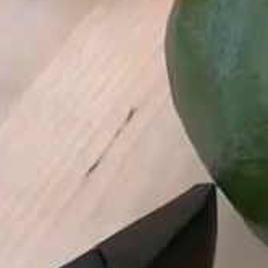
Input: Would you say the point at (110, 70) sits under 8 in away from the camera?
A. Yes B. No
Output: A. Yes
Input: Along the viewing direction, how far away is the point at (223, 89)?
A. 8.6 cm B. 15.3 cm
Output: A. 8.6 cm
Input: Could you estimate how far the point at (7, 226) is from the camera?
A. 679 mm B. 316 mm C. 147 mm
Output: C. 147 mm
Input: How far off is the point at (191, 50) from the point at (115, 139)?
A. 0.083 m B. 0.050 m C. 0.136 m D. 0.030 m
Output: B. 0.050 m
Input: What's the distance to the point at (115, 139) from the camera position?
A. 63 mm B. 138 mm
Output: B. 138 mm
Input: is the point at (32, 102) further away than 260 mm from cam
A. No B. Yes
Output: A. No
